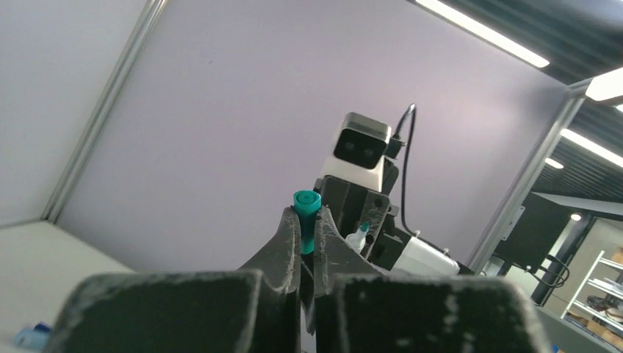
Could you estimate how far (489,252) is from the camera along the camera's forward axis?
0.785 meters

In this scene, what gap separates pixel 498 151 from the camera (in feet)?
2.589

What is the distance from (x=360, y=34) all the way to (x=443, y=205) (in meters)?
0.481

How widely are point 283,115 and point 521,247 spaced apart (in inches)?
29.76

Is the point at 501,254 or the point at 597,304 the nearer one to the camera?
the point at 501,254

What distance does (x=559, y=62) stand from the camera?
235.3 cm

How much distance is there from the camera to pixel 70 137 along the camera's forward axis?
0.778 metres

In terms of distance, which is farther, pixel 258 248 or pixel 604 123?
pixel 604 123

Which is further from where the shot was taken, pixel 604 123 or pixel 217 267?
pixel 604 123

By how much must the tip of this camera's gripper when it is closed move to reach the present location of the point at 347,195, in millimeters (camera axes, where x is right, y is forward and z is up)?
(31, 122, 2)

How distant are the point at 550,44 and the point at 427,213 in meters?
2.291

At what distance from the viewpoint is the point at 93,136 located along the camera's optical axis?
2.691 feet

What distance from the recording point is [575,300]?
3.709m

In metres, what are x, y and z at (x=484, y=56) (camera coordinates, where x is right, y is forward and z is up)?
(0.425, 0.777, 0.299)

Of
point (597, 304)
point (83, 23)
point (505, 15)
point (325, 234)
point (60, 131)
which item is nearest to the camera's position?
point (325, 234)

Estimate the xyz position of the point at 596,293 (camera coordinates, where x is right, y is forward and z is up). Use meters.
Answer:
(3.246, 3.589, -1.323)

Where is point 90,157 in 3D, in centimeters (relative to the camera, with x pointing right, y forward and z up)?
(-59.6, 83.9, 5.5)

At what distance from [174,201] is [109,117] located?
28.2cm

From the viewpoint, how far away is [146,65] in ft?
2.697

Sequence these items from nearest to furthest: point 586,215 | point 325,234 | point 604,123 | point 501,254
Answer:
point 325,234 < point 501,254 < point 604,123 < point 586,215

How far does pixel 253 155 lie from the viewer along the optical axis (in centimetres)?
82.3

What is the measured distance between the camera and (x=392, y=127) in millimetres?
798

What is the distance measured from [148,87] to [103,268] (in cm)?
46.3

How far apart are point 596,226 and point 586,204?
0.305 m

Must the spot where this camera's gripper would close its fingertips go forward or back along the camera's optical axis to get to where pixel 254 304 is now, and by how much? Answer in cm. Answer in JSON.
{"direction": "back", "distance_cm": 11.6}

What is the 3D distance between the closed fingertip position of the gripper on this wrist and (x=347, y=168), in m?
0.144

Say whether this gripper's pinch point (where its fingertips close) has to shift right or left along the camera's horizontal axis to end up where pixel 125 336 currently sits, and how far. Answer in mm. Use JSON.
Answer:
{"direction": "left", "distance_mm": 17}
